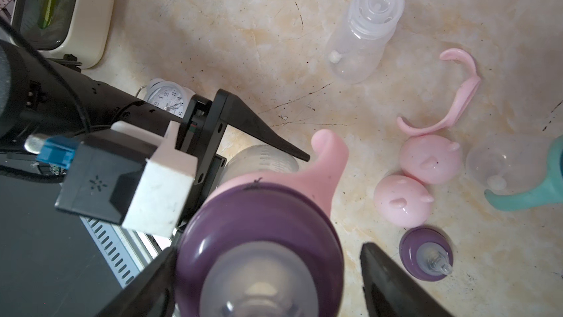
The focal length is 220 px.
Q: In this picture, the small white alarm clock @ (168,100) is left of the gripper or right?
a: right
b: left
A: b
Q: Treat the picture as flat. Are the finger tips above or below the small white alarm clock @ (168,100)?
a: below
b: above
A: a
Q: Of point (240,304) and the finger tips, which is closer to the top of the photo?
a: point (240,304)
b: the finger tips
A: b
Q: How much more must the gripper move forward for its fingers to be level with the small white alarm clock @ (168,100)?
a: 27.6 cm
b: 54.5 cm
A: a
